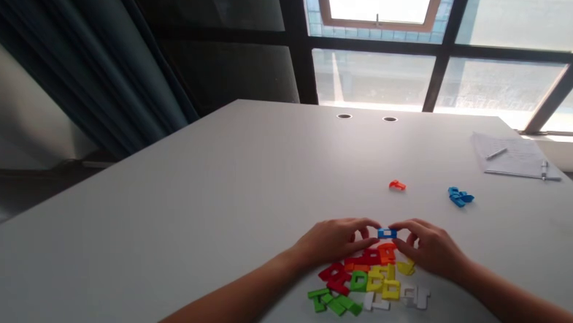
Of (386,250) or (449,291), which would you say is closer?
(449,291)

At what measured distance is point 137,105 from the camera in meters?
1.809

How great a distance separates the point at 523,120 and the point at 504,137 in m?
1.116

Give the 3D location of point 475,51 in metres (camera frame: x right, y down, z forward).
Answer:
(1.030, -0.846, 1.130)

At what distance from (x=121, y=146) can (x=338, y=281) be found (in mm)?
2179

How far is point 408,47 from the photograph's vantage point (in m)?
1.237

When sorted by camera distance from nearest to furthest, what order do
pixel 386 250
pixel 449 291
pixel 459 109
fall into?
pixel 449 291
pixel 386 250
pixel 459 109

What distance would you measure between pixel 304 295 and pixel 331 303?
4.5 centimetres

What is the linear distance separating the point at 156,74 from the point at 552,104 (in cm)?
241.1

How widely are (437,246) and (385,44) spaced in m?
1.472

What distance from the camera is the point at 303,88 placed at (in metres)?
1.663

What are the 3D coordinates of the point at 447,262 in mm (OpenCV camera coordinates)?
(225, 197, 259)

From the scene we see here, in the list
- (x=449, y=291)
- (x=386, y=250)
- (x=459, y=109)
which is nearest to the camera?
(x=449, y=291)

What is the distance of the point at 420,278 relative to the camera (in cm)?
28.2

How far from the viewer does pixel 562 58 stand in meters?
0.991

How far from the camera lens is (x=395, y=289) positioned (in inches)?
10.96

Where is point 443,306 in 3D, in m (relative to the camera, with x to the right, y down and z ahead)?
(0.209, 0.273, 0.238)

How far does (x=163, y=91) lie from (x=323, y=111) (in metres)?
1.135

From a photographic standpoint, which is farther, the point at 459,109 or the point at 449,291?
the point at 459,109

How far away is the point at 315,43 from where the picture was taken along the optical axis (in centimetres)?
140.6

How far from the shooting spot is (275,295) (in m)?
0.312

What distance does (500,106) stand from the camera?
1248mm
